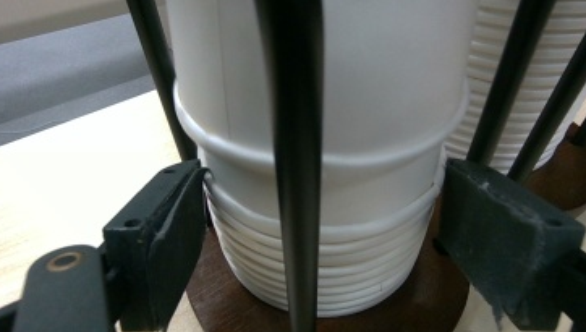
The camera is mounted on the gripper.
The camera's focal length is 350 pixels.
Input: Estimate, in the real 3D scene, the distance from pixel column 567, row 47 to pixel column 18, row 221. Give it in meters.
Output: 0.231 meters.
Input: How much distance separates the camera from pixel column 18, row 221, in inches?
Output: 6.4 inches.
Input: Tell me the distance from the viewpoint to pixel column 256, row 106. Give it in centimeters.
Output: 5.7 centimeters.
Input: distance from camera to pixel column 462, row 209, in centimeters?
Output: 8.4 centimeters.
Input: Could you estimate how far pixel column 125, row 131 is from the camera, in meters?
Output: 0.211 meters.
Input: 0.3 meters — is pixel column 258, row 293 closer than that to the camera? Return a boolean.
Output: True
